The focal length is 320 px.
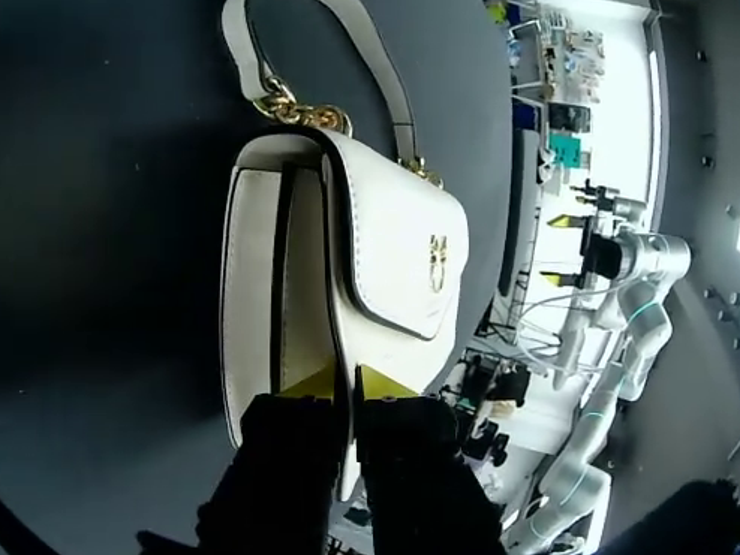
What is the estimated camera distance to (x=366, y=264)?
0.102 m

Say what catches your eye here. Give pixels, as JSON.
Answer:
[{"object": "white bag", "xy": [394, 237]}]

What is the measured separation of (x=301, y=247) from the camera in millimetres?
104

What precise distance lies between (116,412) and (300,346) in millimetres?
90

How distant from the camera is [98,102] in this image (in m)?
0.065

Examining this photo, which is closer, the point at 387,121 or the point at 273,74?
the point at 273,74

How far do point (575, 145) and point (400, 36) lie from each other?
5.144 meters

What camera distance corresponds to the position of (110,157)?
76 millimetres

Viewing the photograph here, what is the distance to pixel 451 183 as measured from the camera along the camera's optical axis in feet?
1.166

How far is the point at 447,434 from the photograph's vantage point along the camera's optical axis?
76mm

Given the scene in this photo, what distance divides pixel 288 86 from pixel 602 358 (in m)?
6.030

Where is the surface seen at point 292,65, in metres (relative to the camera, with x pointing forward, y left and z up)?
(0.132, 0.038, 0.108)

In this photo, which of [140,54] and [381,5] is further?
[381,5]

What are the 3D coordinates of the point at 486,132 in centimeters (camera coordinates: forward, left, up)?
(46.6, -19.8, 23.8)

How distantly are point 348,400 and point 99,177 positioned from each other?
0.375ft

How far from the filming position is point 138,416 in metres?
0.103

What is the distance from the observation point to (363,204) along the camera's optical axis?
10.0 centimetres

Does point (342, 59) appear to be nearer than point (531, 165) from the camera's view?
Yes
